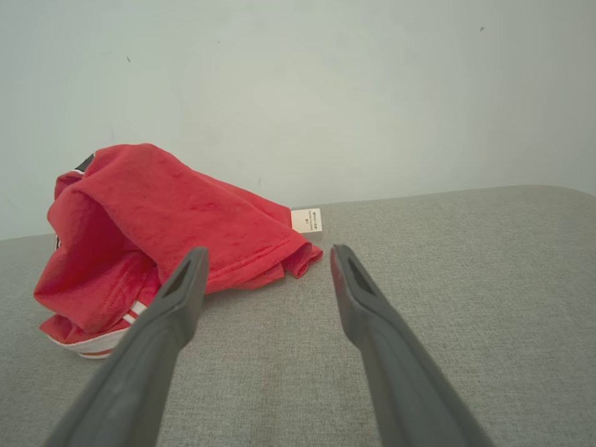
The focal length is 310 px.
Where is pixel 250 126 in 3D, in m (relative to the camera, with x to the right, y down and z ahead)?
(-0.086, -0.177, 0.566)

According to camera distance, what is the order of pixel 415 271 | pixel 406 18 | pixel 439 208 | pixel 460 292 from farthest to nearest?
pixel 406 18
pixel 439 208
pixel 415 271
pixel 460 292

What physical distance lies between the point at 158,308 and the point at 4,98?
760 mm

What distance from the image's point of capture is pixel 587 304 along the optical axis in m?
0.222

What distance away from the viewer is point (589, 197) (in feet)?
1.361

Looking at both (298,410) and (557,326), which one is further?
(557,326)

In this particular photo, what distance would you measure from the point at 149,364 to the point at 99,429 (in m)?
0.016

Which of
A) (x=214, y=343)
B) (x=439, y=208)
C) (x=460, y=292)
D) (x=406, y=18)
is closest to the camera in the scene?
(x=214, y=343)

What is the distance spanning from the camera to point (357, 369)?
0.630 ft

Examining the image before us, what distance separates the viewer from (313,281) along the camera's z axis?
0.893ft

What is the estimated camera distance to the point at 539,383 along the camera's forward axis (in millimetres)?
174

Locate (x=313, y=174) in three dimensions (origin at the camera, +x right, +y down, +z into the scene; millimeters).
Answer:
(31, -93, 597)

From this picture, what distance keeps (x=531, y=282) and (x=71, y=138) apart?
2.461 ft

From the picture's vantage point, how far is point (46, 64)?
0.530m

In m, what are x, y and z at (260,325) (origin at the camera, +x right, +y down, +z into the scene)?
(-0.029, 0.080, 0.232)

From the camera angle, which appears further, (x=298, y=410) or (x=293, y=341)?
(x=293, y=341)

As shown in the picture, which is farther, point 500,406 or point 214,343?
point 214,343

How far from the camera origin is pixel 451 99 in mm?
534

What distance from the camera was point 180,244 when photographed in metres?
0.224

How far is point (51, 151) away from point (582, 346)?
0.826 meters

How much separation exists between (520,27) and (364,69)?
239 mm

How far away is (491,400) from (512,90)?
0.537 meters

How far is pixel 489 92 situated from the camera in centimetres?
52.8
